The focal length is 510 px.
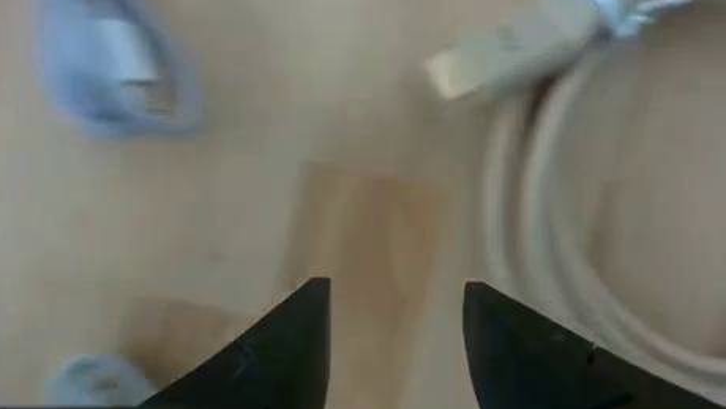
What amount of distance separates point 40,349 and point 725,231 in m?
0.25

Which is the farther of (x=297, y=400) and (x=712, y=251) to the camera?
(x=712, y=251)

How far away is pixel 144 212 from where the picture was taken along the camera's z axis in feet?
0.56

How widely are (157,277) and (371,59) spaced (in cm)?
10.5

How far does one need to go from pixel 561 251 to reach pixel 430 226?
4.5cm

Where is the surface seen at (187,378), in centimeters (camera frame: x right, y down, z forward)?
(-2.3, 2.2, 6.5)

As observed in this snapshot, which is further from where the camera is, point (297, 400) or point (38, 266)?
point (38, 266)

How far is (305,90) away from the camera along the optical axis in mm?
173

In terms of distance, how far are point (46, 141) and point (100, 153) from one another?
0.059ft

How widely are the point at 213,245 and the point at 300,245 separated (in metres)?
0.03

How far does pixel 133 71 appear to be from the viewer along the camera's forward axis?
15.1 centimetres

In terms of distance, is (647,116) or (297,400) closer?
(297,400)

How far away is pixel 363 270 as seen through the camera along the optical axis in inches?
7.11

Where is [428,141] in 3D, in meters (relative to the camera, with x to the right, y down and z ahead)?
(0.023, -0.022, 0.178)

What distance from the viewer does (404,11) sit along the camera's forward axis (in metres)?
0.17

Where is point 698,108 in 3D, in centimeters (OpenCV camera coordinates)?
(12.0, -3.5, 18.5)

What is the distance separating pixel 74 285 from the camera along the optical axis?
172 mm

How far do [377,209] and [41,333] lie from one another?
125mm

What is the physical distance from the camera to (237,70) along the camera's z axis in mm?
171

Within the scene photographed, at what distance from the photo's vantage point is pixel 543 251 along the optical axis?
173mm

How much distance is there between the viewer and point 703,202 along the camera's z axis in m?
0.19
